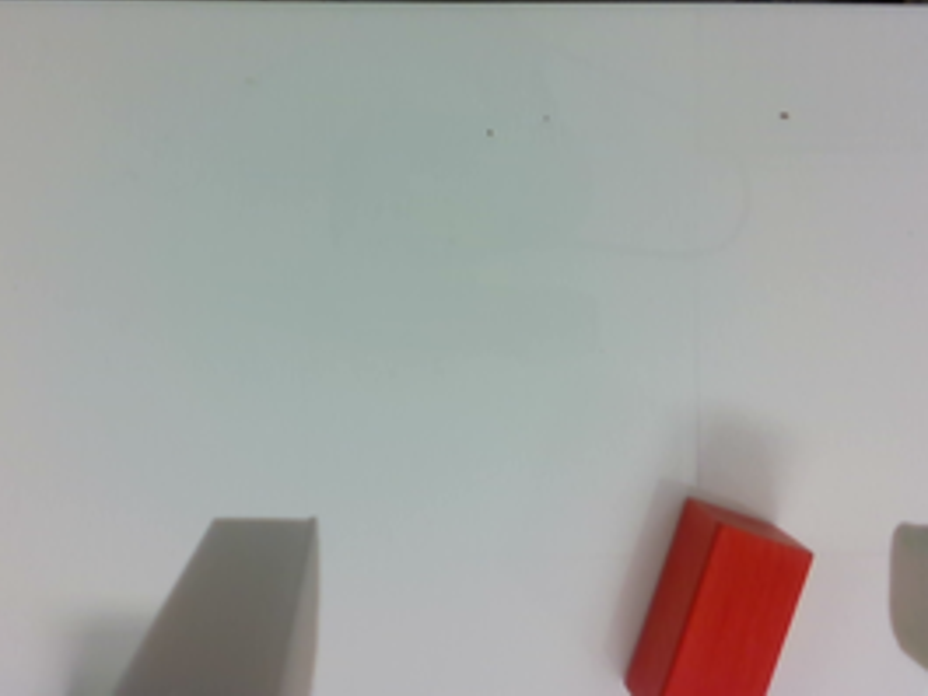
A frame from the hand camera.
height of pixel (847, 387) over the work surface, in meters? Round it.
0.00 m
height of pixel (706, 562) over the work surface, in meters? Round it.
0.03 m
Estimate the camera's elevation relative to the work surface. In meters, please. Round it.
0.32 m
